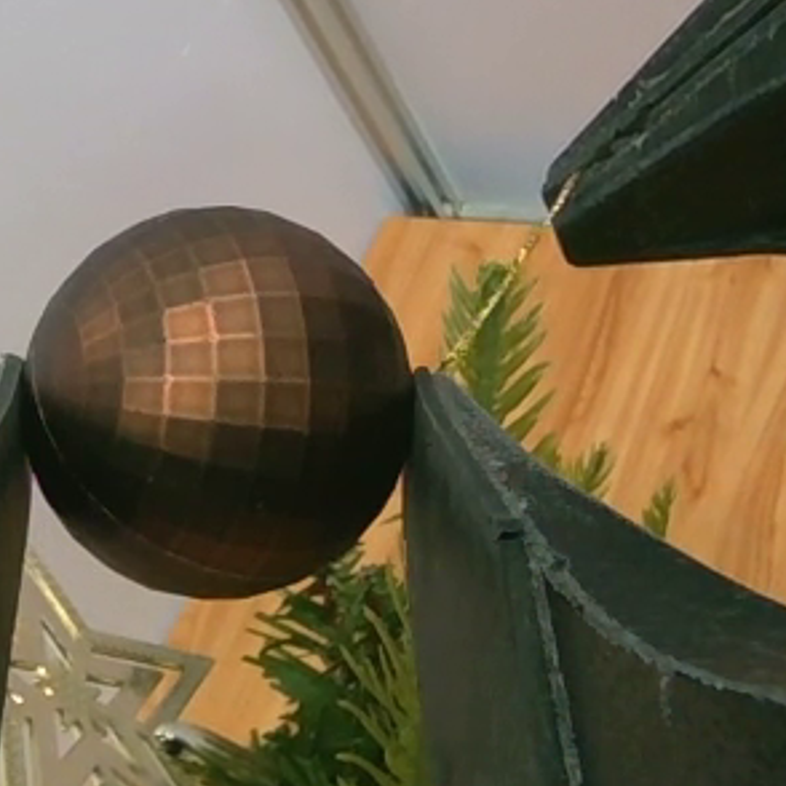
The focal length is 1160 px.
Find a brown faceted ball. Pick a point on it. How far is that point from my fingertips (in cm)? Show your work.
Where the fingertips would meet: at (221, 395), depth ≈ 14.9 cm
Brown faceted ball: at (223, 383), depth ≈ 12.3 cm
Ahead = object depth − fingertip depth = 12.3 − 14.9 = -2.6 cm
Right of the fingertips ≈ 0.0 cm
Down from the fingertips ≈ -0.4 cm
Straight-line distance = √(ahead² + right² + down²) = √((-2.6)² + 0.0² + (-0.4)²) = 2.6 cm
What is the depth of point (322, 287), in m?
0.133
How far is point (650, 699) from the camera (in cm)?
6.1
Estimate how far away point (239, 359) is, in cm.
12.4
